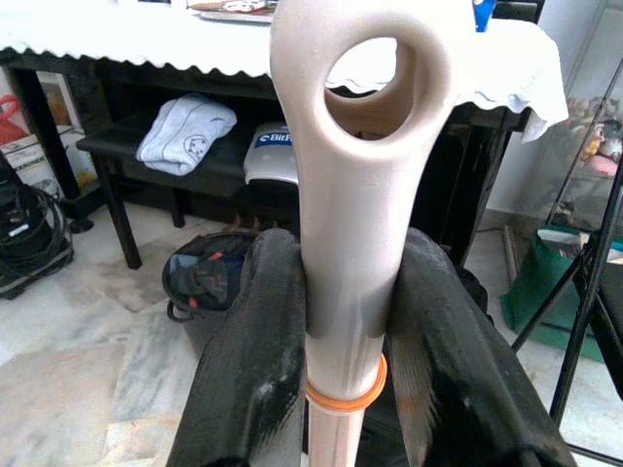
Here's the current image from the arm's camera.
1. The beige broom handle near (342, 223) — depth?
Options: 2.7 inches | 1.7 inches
2.7 inches
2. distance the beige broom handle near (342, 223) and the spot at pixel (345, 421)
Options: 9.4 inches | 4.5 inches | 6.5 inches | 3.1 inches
3.1 inches
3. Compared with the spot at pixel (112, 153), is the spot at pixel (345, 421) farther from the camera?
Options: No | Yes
No
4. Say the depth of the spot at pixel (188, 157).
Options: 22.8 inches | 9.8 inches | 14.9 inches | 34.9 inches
34.9 inches
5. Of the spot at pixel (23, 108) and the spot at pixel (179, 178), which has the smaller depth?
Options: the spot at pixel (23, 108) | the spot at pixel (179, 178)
the spot at pixel (179, 178)
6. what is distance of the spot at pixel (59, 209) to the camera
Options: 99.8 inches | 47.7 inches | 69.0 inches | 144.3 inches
47.7 inches
